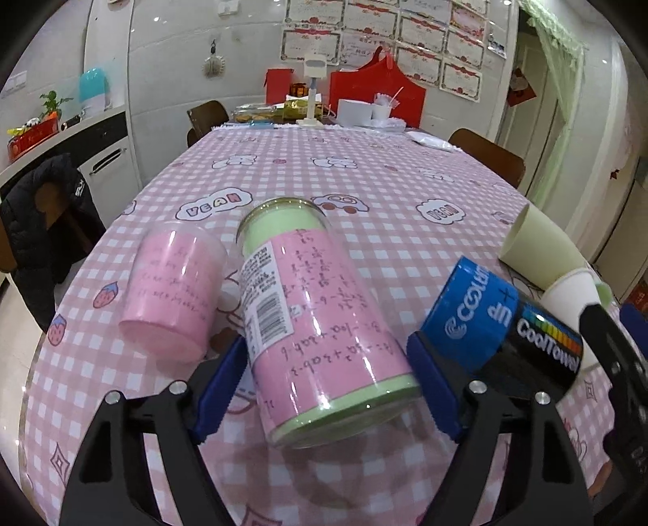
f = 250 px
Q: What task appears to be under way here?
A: The gripper seems to be picking up or placing the pink and green container on the table.
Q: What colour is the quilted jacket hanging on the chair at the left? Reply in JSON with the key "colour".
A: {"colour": "black"}
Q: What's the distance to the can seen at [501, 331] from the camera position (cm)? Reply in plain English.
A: The can seen at [501, 331] sits 10.4 cm from the camera.
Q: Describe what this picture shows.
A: A gripper's two jaws reach over a table with a checked cloth, where a pink and green container, a pink cup, a blue and black container and some pale cups sit, with chairs and a wall of certificates behind.
